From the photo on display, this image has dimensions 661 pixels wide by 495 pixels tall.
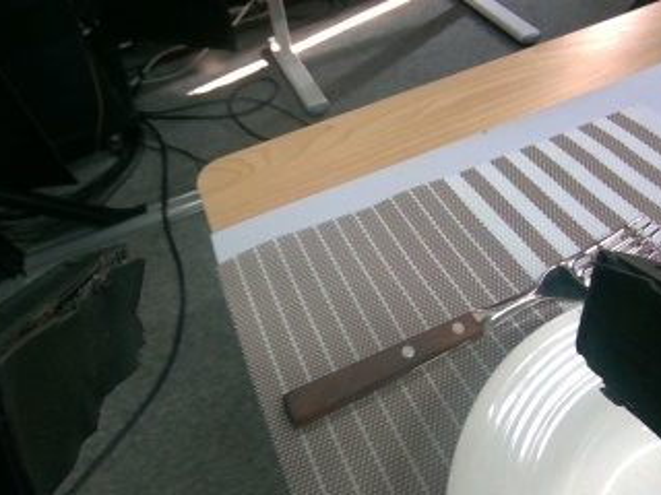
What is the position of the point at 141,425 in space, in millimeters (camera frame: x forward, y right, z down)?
(839, -360, 340)

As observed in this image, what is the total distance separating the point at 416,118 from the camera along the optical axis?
1.179ft

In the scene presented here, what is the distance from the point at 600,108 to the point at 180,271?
3.065 feet

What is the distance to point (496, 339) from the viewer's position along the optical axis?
217 millimetres

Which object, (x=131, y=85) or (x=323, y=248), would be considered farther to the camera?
(x=131, y=85)

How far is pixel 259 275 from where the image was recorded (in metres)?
0.255

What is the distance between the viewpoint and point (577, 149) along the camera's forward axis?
11.45 inches

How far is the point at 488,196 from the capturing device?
0.274 m

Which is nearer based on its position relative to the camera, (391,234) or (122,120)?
(391,234)

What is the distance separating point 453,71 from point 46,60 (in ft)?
3.708

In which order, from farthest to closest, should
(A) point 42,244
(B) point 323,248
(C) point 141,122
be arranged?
(C) point 141,122, (A) point 42,244, (B) point 323,248

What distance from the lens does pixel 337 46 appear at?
1.573 metres

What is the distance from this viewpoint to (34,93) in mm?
1086

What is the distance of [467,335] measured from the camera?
0.210 meters

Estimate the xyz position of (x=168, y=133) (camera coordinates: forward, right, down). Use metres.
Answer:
(1.391, -0.510, -0.360)

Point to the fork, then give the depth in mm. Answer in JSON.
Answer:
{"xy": [455, 335], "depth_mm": 211}

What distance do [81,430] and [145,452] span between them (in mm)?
872

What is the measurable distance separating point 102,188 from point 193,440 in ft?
2.562
